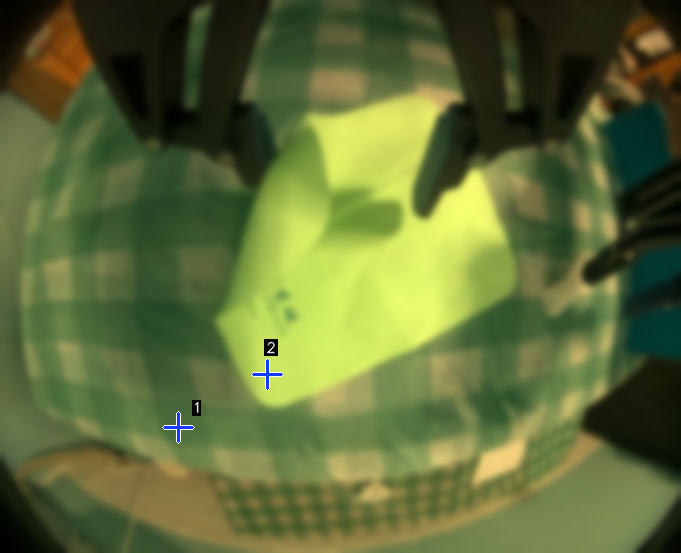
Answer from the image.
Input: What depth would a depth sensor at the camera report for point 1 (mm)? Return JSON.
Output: {"answer_mm": 113}
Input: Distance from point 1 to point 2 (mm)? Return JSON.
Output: {"answer_mm": 75}
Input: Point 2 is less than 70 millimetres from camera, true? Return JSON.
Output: {"answer": false}
